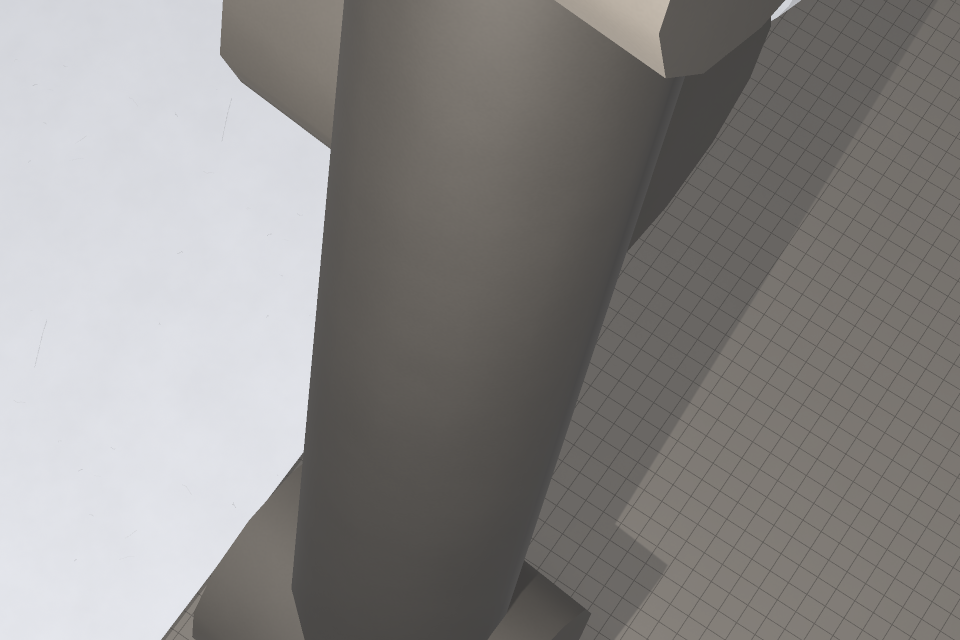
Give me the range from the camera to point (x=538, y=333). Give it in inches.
18
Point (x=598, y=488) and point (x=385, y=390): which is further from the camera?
point (x=598, y=488)
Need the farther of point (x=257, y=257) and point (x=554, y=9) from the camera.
point (x=257, y=257)
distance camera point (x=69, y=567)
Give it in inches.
70
